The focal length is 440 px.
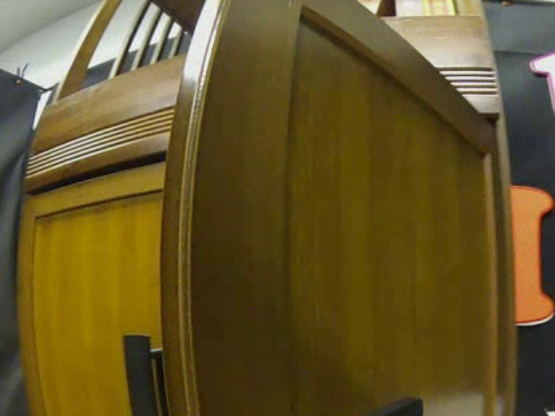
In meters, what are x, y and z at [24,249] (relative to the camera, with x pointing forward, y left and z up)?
(0.498, 0.339, -0.032)

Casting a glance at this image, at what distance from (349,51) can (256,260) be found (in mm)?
149

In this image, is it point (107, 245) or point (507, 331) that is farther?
point (107, 245)

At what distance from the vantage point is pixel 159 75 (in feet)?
1.638

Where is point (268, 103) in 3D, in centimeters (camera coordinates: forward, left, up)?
(16.6, 0.5, 4.7)

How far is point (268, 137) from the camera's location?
0.163m

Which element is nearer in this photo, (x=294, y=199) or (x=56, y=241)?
(x=294, y=199)

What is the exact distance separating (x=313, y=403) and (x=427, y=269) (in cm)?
12.6

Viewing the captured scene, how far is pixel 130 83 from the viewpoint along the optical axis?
0.513 meters

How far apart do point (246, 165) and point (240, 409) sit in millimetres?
95

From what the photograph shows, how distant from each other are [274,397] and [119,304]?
0.336 meters

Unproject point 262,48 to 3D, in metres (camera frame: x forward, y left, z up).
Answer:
(0.168, 0.010, 0.076)

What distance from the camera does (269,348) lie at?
0.466 feet

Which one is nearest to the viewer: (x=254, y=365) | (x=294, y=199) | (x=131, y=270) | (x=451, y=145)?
(x=254, y=365)

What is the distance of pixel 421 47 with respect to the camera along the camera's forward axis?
0.387m

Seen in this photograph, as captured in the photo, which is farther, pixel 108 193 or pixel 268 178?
pixel 108 193

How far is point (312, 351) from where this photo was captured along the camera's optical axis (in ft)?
0.525

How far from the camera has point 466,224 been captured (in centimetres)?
29.4

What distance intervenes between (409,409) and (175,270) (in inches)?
3.43

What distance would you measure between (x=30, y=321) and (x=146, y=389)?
23.1 centimetres

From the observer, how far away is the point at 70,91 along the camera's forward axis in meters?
0.606

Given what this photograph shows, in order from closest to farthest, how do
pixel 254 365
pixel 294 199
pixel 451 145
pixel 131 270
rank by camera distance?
pixel 254 365 < pixel 294 199 < pixel 451 145 < pixel 131 270

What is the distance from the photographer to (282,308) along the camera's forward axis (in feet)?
0.499
